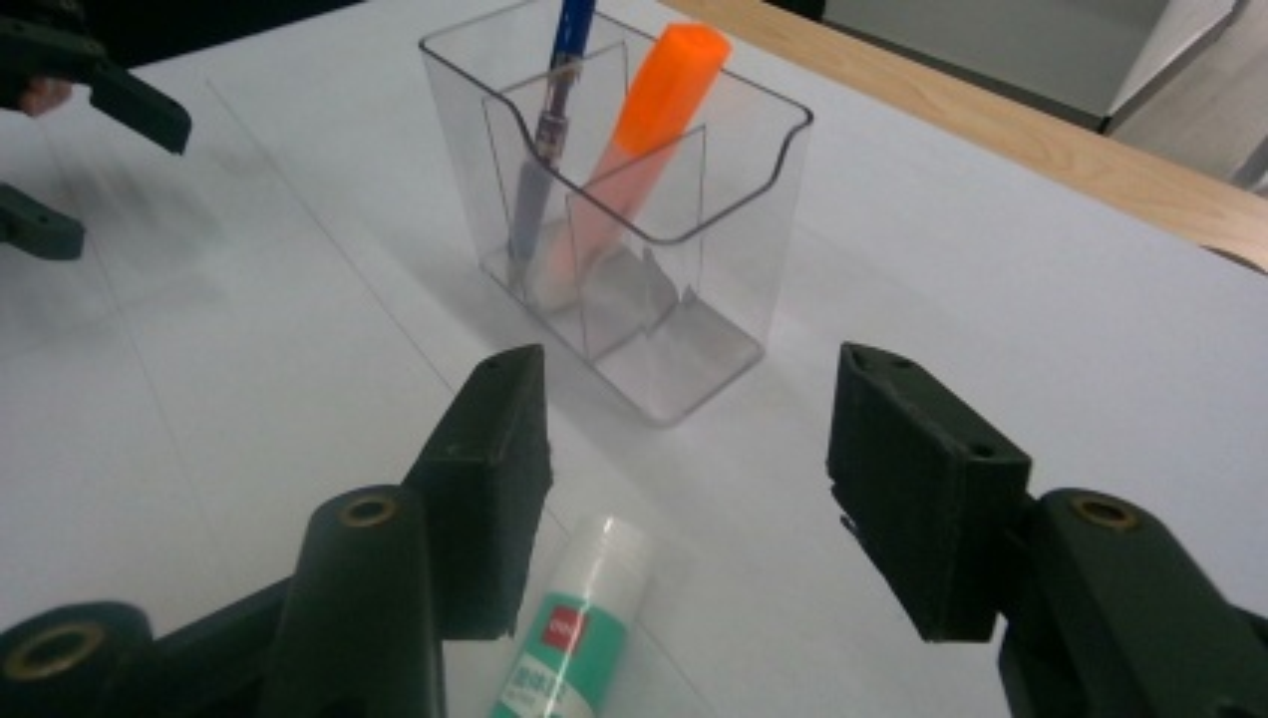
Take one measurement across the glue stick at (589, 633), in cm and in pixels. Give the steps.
Real size ~ 2.3 cm
Opposite edges: (539, 611), (619, 646)
Apparent size = sqrt((619 - 539)**2 + (646 - 611)**2) = 87 px
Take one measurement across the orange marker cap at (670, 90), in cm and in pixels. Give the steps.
Real size ~ 2.1 cm
Opposite edges: (638, 71), (697, 107)
Apparent size = sqrt((697 - 638)**2 + (107 - 71)**2) = 69 px
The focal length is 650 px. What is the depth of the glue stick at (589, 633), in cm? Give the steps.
Depth = focal length * real size / apparent size = 650 * 2.3 / 87 = 17.2 cm
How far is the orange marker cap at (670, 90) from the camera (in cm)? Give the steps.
Depth = focal length * real size / apparent size = 650 * 2.1 / 69 = 19.8 cm
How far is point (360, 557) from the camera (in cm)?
6.0
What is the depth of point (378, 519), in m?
0.065
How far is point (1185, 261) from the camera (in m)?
0.285
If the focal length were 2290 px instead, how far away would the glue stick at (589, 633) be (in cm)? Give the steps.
Depth = focal length * real size / apparent size = 2290 * 2.3 / 87 = 60.5 cm
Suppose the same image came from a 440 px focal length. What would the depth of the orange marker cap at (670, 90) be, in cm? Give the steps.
Depth = focal length * real size / apparent size = 440 * 2.1 / 69 = 13.4 cm
